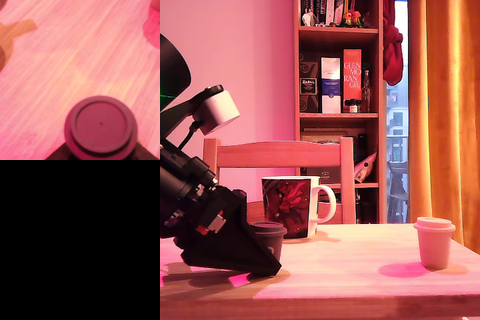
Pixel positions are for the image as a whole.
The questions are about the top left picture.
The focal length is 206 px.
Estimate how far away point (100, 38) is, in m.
0.18
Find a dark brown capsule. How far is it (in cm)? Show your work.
Pixel: (101, 128)
Endpoints: (64, 135), (137, 126)
Size in pixels = √((137 − 64)² + (135 − 126)²) = 74 px
Physical size ≈ 3.5 cm
Distance from the camera = focal length × physical size / size in pixels = 206 × 3.5 / 74 = 9.7 cm
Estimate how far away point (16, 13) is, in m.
0.20
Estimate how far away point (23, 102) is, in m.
0.15
